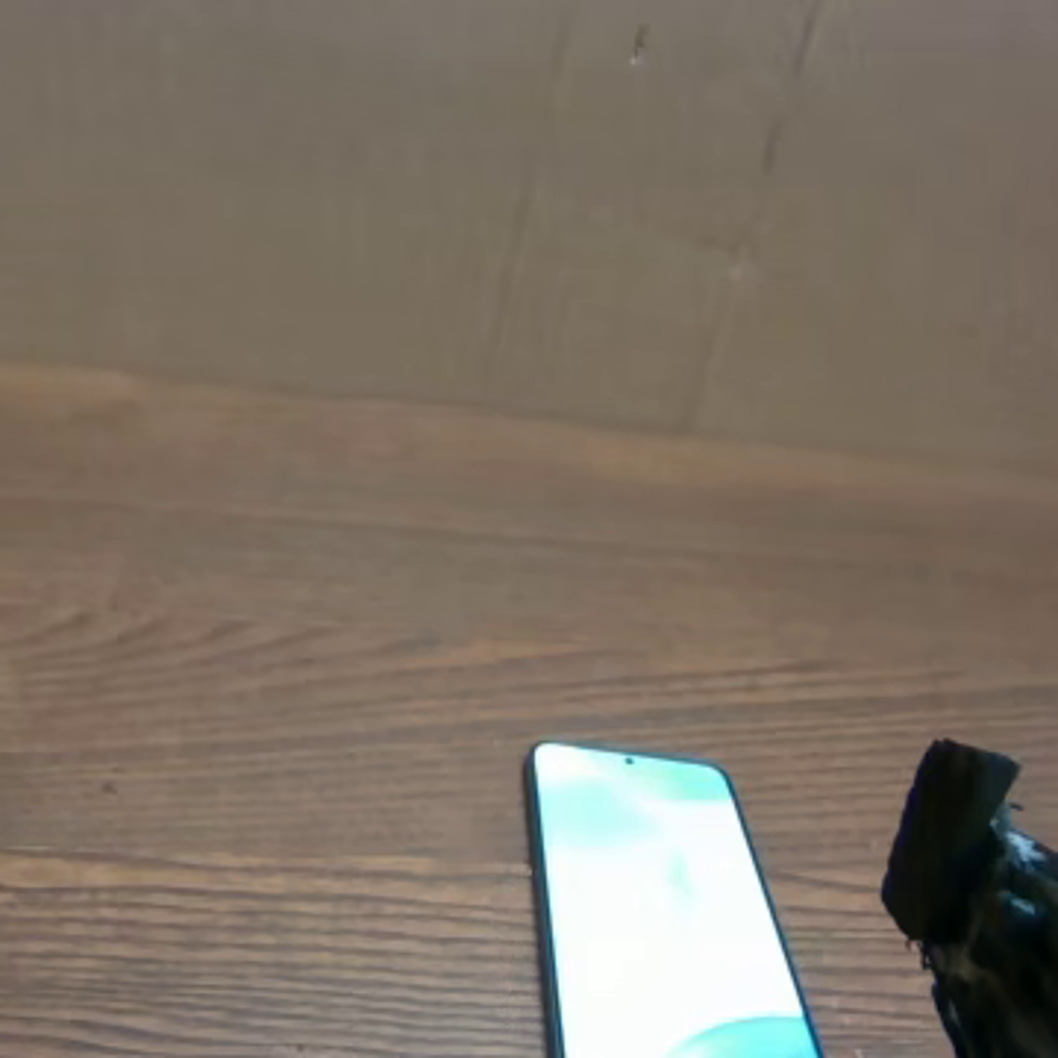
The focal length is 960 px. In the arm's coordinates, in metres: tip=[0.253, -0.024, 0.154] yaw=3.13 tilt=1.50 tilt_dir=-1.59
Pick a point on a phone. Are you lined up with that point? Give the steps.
Phone: at (671, 983)
Where the gripper would land if lowered straight down: below the picture
Error right in the picture ≈ 0.108 m
Error up in the picture ≈ 0.105 m
Picture right, in the arm's axes = (cos(yaw), sin(yaw)) = (cos(3.13), sin(3.13)) = (-1.000, 0.012)
Picture up, in the arm's axes = (-sin(yaw), cos(yaw)) = (-0.012, -1.000)
Move = error right · picture right + error up · picture up = 0.108 · (-1.000, 0.012) + 0.105 · (-0.012, -1.000) = (-0.109, -0.104) m
Target = tip + move = (0.253, -0.024) + (-0.109, -0.104) = (0.144, -0.128) m
Distance to move = √((-0.109)² + (-0.104)²) = 0.151 m
Lined up (within 0.02 m)? 0.151 ≥ 0.02, so no
